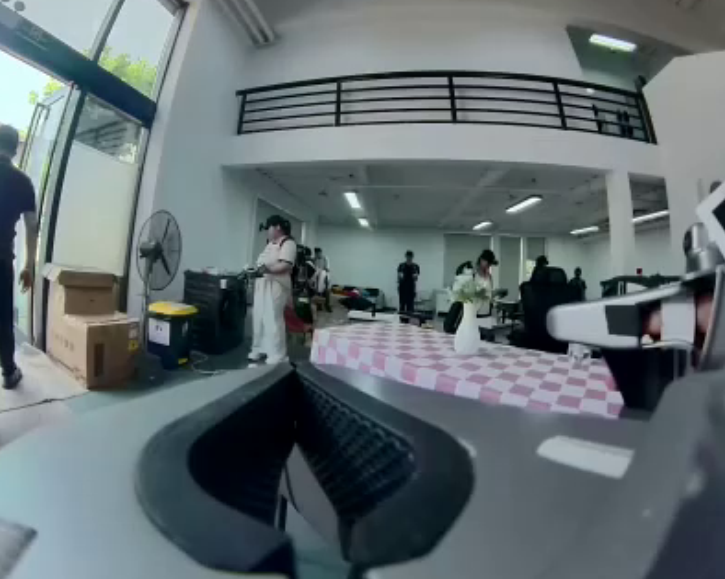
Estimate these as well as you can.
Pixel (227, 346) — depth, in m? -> approximately 2.607 m
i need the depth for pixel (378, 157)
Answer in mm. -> approximately 2753 mm
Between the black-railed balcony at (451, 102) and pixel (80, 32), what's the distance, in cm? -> approximately 375.9 cm
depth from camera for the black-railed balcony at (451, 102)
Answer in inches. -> approximately 107.8 in
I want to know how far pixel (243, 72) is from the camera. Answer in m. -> approximately 2.787 m
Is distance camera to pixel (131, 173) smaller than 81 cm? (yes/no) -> no
